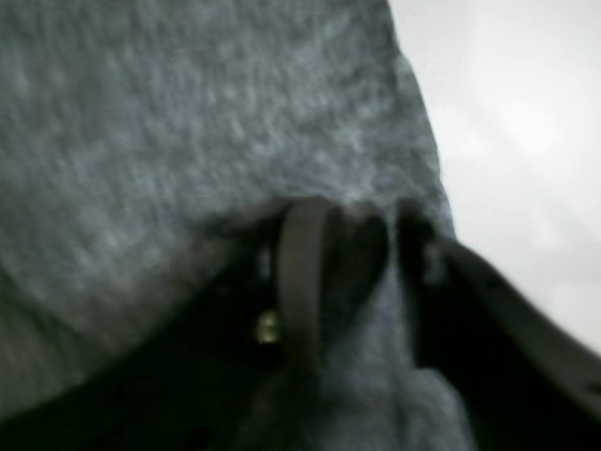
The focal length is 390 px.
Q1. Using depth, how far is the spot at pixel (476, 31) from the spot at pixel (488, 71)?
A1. 0.4 inches

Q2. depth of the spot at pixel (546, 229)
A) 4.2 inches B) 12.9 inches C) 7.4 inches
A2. A

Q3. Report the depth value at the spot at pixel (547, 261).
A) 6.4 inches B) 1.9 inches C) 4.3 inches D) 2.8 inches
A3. C

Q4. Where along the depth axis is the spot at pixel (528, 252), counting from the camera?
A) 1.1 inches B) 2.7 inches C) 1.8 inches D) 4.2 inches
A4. D

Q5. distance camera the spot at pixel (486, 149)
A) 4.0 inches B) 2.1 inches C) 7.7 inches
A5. A

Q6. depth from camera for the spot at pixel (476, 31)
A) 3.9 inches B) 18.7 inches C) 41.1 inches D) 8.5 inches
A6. A

